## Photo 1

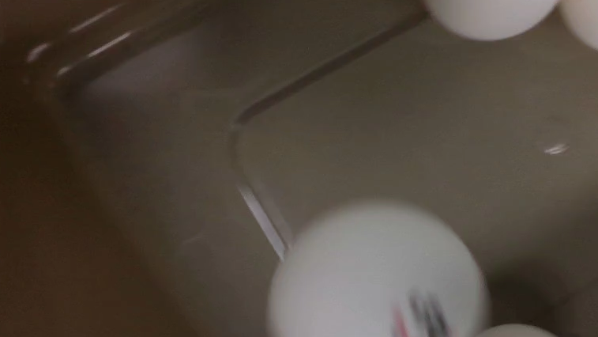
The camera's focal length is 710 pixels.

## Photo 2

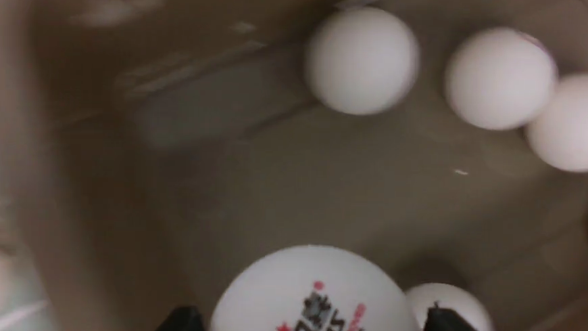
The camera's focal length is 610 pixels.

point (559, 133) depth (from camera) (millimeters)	246
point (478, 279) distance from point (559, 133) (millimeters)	68
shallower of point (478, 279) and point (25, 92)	point (25, 92)
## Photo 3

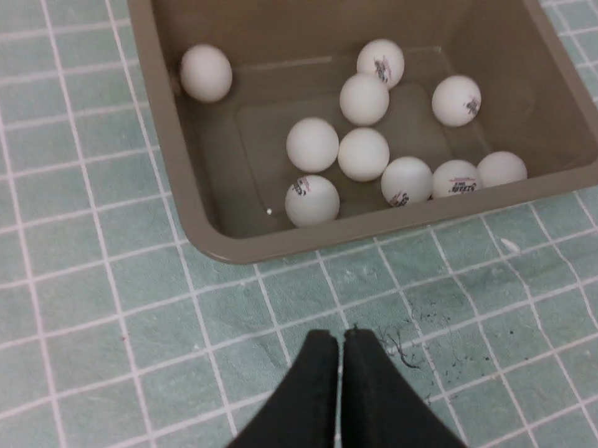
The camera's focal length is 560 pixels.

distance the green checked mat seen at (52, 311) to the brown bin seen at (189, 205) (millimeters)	128
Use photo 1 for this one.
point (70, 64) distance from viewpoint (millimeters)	191
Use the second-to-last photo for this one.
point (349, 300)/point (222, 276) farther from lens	point (222, 276)
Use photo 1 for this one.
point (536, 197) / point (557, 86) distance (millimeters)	34
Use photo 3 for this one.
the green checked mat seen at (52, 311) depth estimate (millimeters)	371
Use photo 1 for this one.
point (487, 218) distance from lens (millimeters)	210
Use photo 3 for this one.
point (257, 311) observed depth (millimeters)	390
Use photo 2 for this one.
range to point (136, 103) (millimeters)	231
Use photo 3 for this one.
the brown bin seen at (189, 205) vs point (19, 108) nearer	brown bin seen at (189, 205)
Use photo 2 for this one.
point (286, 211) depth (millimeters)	238
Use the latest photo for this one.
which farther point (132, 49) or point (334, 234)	point (132, 49)
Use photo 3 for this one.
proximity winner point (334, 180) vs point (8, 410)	point (8, 410)
